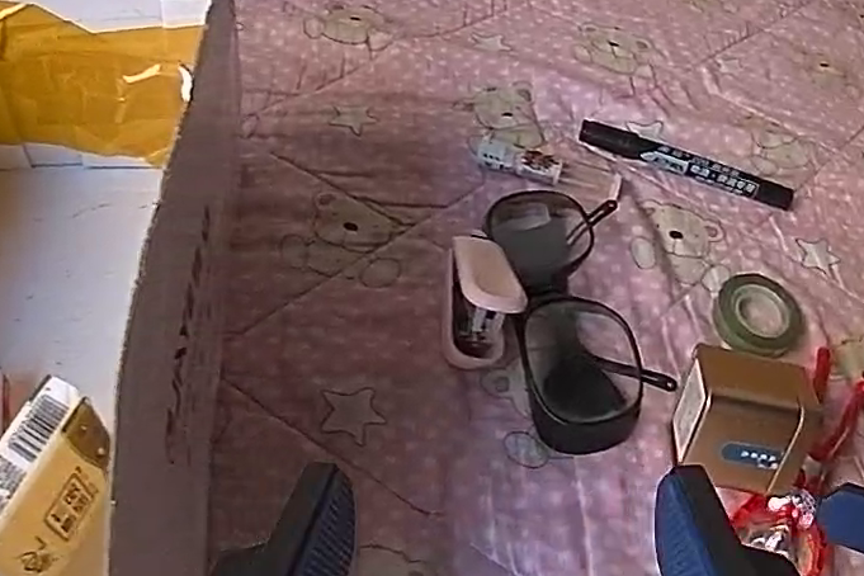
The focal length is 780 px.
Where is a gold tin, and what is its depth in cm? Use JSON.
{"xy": [744, 428], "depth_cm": 29.4}
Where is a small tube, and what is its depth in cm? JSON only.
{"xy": [522, 156], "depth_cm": 42.2}
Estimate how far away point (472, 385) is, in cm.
34.1
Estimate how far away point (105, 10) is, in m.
0.31
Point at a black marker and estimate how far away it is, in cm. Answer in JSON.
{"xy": [687, 166], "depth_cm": 44.1}
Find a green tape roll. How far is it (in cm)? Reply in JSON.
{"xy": [759, 302], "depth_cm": 39.3}
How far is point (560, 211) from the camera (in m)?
0.41
